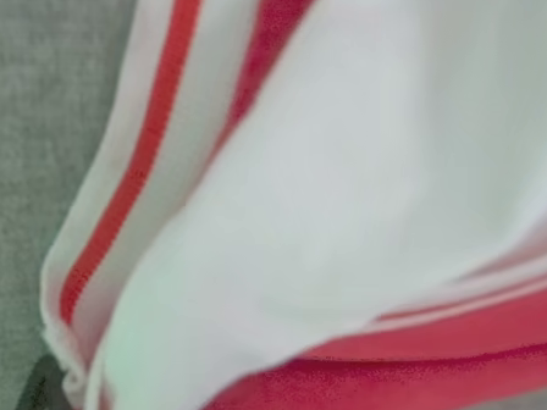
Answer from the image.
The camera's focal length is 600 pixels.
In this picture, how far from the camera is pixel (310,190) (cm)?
9.4 centimeters
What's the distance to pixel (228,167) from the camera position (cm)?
9.4 centimeters
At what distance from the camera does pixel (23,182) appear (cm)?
9.1 centimeters
